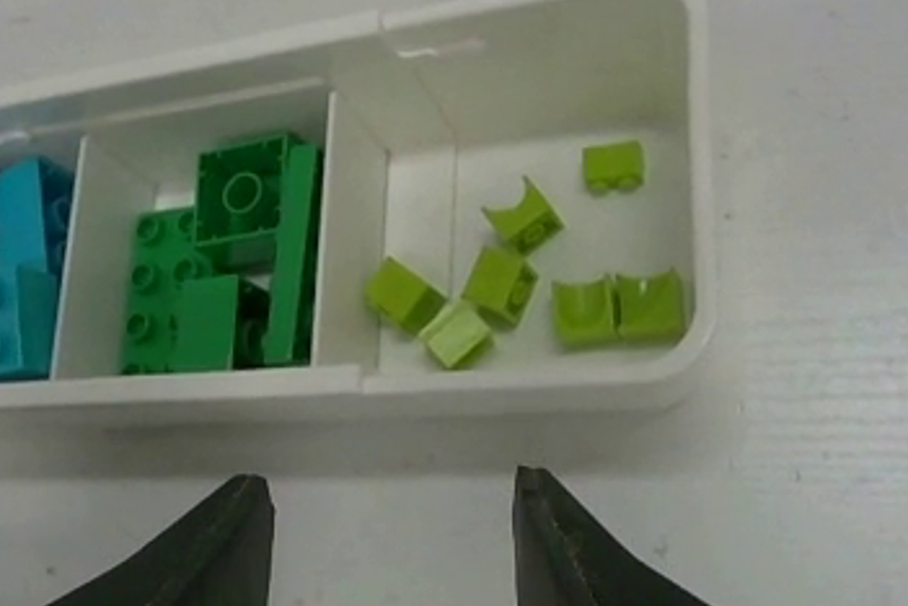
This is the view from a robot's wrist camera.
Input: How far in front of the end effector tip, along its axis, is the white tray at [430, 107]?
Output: 15.9 cm
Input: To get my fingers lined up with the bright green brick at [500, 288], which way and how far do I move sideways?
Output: right: 2.6 cm
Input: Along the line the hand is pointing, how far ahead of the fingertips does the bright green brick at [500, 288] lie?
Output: 11.1 cm
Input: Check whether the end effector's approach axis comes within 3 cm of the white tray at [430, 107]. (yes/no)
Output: no
